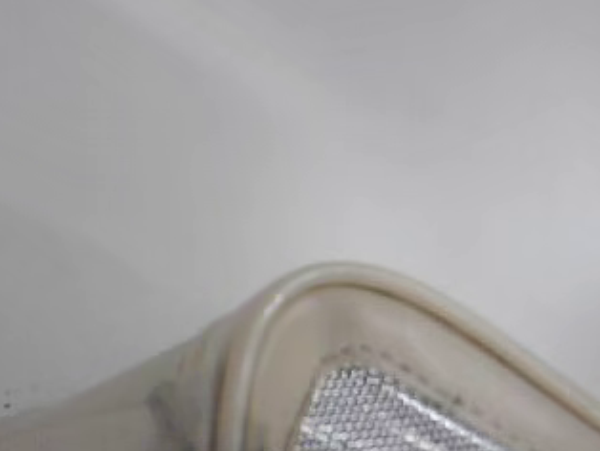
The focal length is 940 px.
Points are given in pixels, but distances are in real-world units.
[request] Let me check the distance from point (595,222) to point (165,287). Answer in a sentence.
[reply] From point (595,222) to point (165,287) it is 0.189 meters.
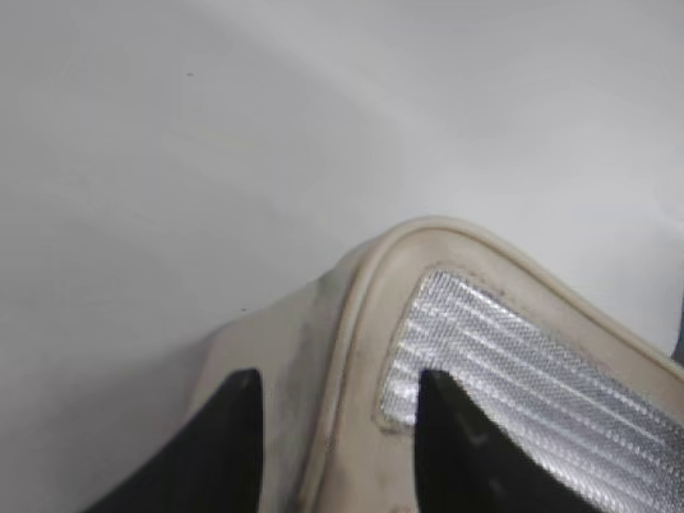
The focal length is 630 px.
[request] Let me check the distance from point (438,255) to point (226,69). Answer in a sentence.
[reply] From point (438,255) to point (226,69) it is 0.195 meters.
